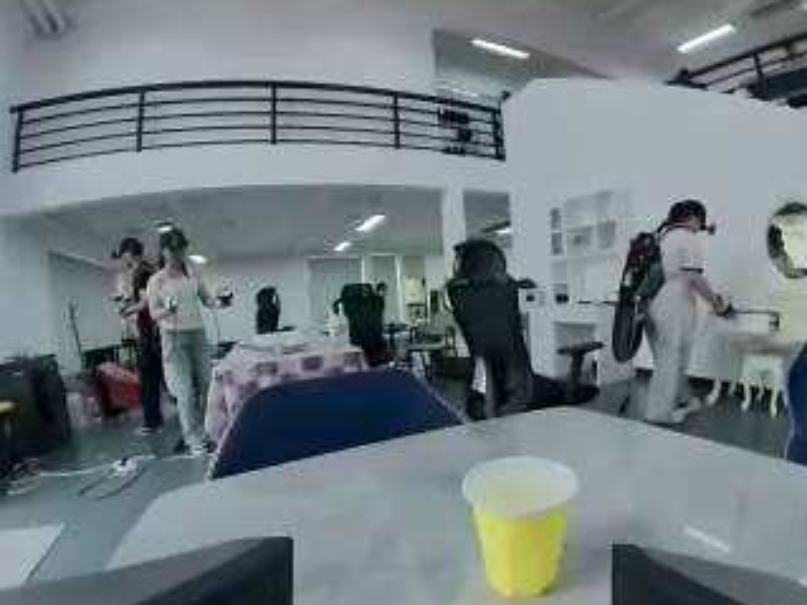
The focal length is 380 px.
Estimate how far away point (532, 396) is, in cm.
162.1
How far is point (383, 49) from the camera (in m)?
4.19
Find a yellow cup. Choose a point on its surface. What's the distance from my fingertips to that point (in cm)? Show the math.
Where the fingertips would meet: pixel (423, 543), depth ≈ 10.7 cm
Yellow cup: pixel (514, 497), depth ≈ 24.1 cm
Ahead = object depth - fingertip depth = 24.1 - 10.7 = 13.4 cm
Right of the fingertips ≈ 5.1 cm
Down from the fingertips ≈ 3.5 cm
Distance = √(ahead² + right² + down²) = √(13.4² + 5.1² + 3.5²) = 14.8 cm
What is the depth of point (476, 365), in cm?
175.6
